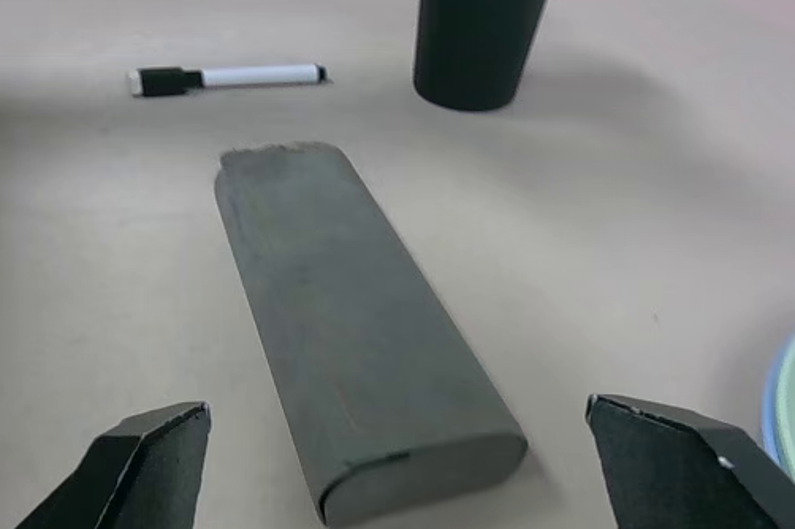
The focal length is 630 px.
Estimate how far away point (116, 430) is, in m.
0.084
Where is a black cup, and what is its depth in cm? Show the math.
Location: (477, 37)
Edge pixels: (417, 36), (531, 46)
Span in pixels = sqrt((531 - 417)^2 + (46 - 36)^2) = 114 px
True span: about 5.7 cm
Distance = focal length * true span / span in pixels = 630 * 5.7 / 114 = 31.5 cm
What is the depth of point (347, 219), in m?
0.225
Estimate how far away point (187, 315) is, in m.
0.212
